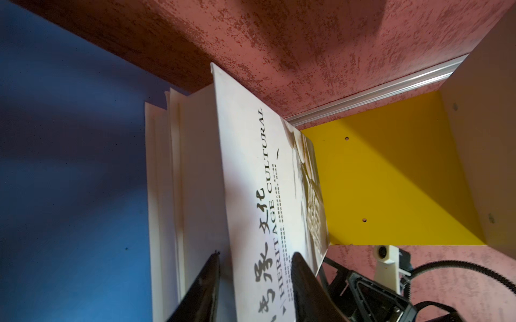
Before approaching the white book, the arm must first move 0.6 cm left and 1.5 cm up.
From where the picture was taken, the white book is about 10.7 cm away.
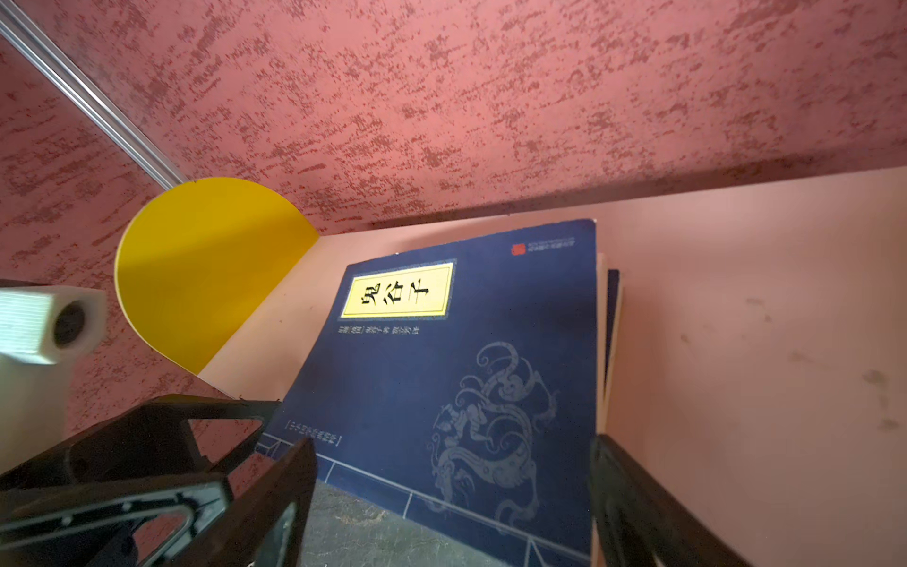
From where the picture was taken, the yellow label at pixel [411, 292] is about 19.8 cm away.
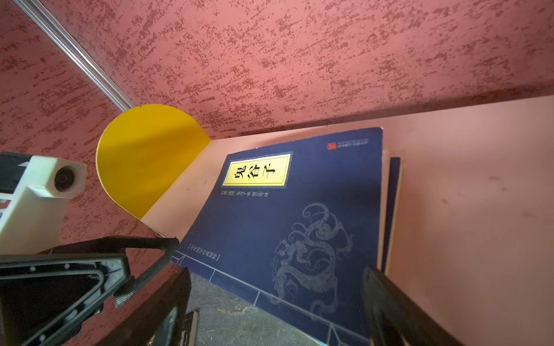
From where the picture was taken, the navy book at pixel [283, 239] is about 14.3 cm away.
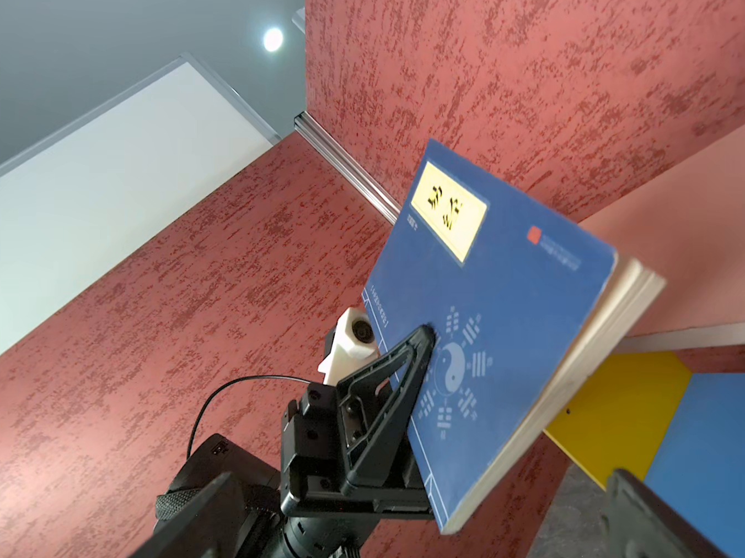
From where the picture was taken, the yellow label is about 21.7 cm away.
